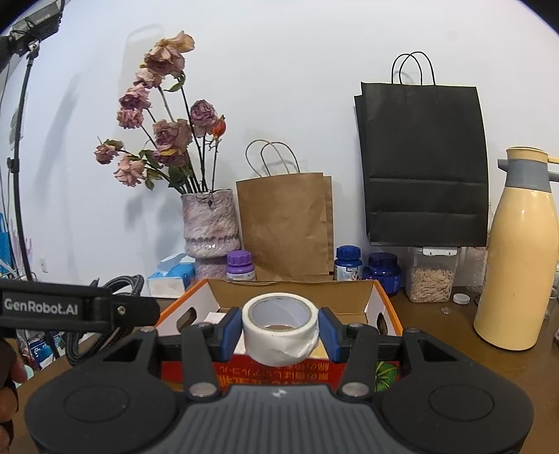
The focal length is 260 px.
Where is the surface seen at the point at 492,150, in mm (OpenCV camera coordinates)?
(517, -248, 437)

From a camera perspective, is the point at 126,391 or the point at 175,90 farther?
the point at 175,90

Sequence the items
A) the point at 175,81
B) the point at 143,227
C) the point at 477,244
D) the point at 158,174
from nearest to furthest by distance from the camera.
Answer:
the point at 477,244 < the point at 158,174 < the point at 175,81 < the point at 143,227

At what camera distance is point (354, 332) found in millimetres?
94

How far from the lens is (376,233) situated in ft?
1.517

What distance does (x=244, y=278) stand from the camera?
545mm

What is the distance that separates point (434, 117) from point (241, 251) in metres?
0.494

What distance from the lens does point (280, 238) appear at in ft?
1.819

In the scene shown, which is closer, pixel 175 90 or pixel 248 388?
pixel 248 388

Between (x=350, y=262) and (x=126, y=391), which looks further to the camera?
(x=350, y=262)

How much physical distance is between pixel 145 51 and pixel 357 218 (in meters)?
0.873

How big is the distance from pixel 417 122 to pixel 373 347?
481 millimetres

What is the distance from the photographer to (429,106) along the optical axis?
0.380m

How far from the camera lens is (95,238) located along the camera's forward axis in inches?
32.75

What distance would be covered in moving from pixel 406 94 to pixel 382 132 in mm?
104

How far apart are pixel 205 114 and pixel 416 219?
0.436 meters

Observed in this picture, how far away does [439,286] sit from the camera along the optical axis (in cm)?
45.9

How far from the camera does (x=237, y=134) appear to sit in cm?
59.6

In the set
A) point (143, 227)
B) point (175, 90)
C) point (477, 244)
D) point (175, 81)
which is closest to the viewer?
point (175, 90)

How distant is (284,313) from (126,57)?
102.9cm

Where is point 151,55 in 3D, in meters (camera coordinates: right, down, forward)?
(-0.200, -0.304, 0.278)

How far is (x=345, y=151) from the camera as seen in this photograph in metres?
0.545

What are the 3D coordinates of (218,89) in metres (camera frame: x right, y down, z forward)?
(-0.162, -0.428, 0.573)
